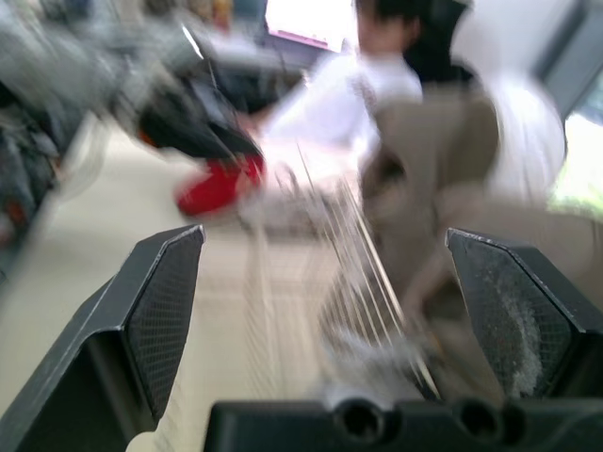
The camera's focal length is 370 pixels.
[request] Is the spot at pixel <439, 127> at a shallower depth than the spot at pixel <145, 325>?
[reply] nope
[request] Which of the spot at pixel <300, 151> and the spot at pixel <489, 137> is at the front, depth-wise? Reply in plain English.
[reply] The spot at pixel <489, 137> sits closer.
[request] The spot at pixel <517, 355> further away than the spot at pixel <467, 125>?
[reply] nope
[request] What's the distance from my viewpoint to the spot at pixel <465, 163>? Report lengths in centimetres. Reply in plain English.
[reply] Around 22.5 cm.
